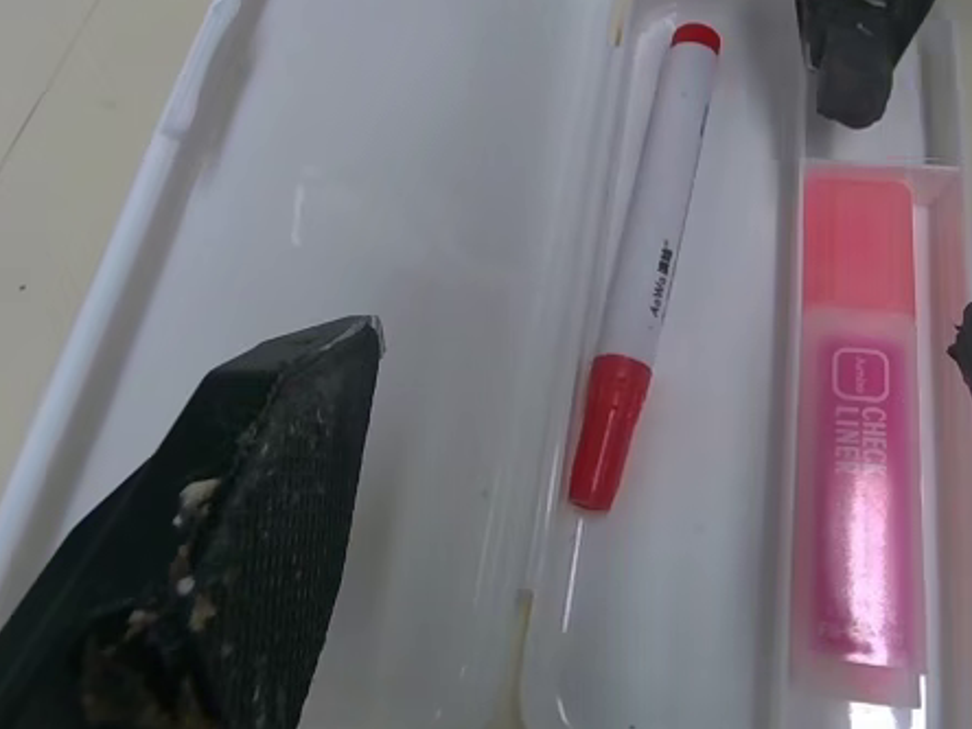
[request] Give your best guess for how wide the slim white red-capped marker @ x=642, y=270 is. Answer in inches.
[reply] 0.6 inches
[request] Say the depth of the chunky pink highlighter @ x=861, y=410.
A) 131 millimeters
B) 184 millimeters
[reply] B
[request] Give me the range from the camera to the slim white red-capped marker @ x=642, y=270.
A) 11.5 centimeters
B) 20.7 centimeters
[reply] B
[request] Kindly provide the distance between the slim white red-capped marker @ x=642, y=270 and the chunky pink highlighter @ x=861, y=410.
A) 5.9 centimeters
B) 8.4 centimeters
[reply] A
